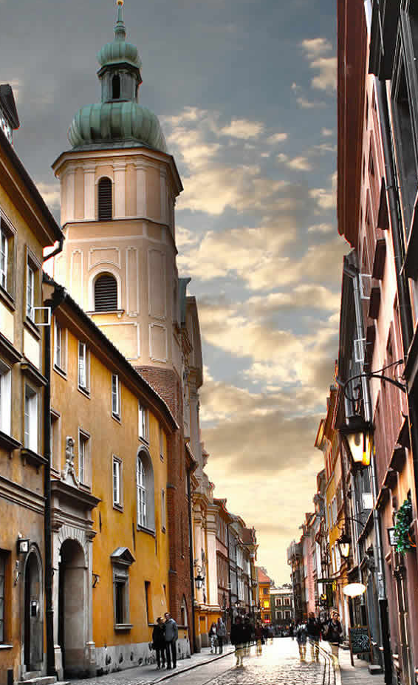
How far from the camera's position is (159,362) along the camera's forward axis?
44.7 metres

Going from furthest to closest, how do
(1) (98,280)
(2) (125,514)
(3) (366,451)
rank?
(1) (98,280) > (2) (125,514) > (3) (366,451)

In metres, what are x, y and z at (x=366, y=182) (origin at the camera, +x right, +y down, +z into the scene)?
(3.57, -3.63, 20.90)

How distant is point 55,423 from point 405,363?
14.7 meters

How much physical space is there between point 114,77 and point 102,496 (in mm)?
32327

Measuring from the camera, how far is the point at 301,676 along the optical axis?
24.6 metres

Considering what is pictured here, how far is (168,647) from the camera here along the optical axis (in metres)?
28.2

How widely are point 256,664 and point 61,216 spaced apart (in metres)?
25.7

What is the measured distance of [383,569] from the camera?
22.6 metres

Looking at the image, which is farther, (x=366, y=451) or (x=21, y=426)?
(x=21, y=426)

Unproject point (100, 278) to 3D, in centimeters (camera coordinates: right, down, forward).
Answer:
(-549, -320, 4638)

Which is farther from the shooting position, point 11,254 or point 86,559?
point 86,559

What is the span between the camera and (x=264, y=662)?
112 ft

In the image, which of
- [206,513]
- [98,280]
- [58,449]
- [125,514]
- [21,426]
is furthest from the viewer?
[206,513]

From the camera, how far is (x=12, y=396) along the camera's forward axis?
793 inches

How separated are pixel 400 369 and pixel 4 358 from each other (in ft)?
28.2

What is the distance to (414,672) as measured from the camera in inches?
564

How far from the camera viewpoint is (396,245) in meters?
12.2

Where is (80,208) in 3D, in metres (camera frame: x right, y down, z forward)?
(-6.69, -6.97, 47.70)

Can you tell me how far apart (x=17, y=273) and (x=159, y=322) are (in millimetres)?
24073

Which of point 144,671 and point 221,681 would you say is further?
point 144,671

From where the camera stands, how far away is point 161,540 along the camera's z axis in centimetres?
3990

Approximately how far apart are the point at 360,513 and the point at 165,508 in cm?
871
